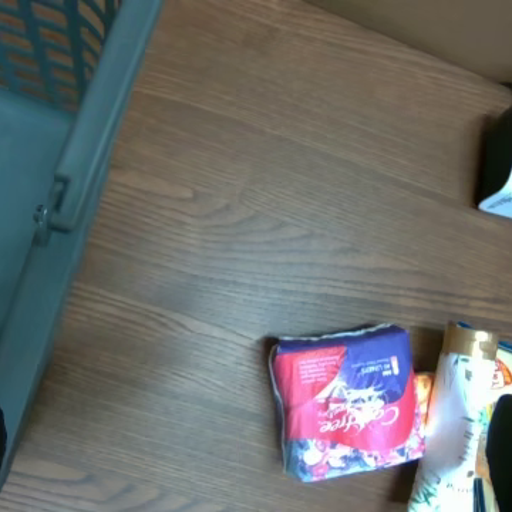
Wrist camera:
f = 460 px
The gold cap at 468,342: how far in front of the fingers, along the direction the hand points, in millimetres? Answer in JSON.
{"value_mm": 283}

Compute the lateral displacement of the gold cap at 468,342 from the center of the fingertips. I need it in millimetres. Answer in JSON. Count right as positive.
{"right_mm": 216}

